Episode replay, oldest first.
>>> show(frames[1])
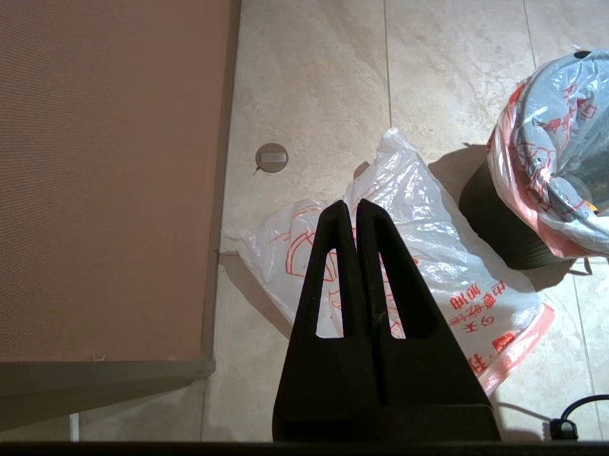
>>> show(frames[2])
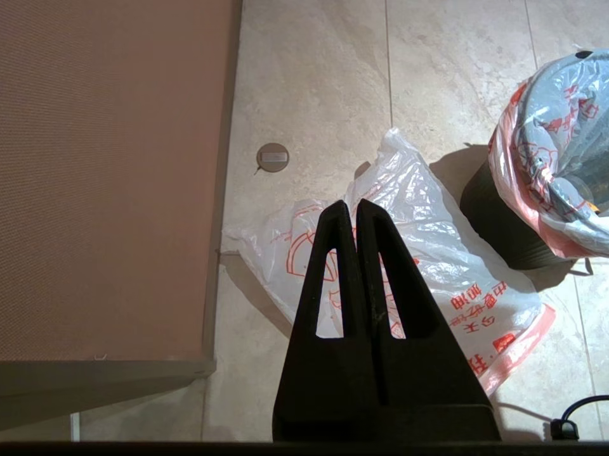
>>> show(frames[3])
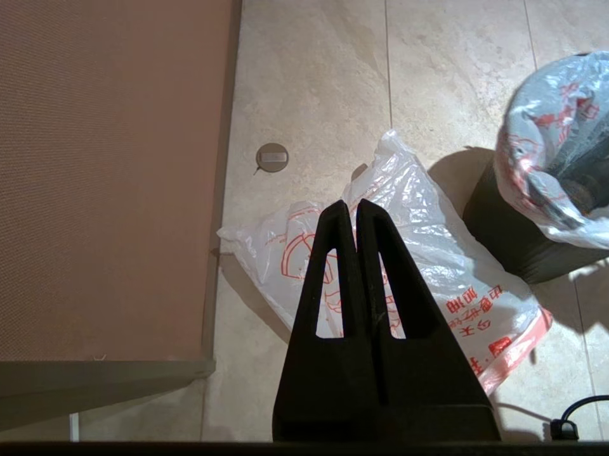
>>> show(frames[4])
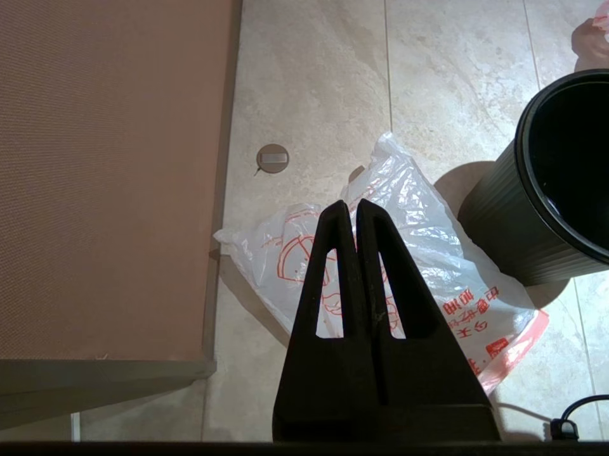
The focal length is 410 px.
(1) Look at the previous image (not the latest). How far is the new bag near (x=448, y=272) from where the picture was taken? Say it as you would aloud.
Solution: twenty-three inches
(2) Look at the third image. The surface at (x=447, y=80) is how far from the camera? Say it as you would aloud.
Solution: thirty-two inches
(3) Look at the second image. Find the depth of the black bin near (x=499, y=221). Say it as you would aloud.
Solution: twenty-two inches
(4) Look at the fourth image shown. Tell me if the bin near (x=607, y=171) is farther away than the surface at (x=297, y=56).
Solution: no
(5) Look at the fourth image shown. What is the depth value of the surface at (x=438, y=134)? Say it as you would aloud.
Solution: thirty-one inches
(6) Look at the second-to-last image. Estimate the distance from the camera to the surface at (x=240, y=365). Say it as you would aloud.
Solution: twenty-five inches
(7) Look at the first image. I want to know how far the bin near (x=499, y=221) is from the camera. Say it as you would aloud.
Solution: twenty-two inches
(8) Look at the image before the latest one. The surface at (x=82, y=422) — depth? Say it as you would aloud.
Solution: twenty-four inches
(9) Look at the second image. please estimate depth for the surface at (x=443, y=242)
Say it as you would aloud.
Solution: twenty-three inches
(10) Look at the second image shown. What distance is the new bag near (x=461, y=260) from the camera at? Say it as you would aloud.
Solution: twenty-three inches
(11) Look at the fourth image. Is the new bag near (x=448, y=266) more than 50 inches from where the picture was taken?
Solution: no
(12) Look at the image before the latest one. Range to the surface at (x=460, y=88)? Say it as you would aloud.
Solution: thirty-two inches
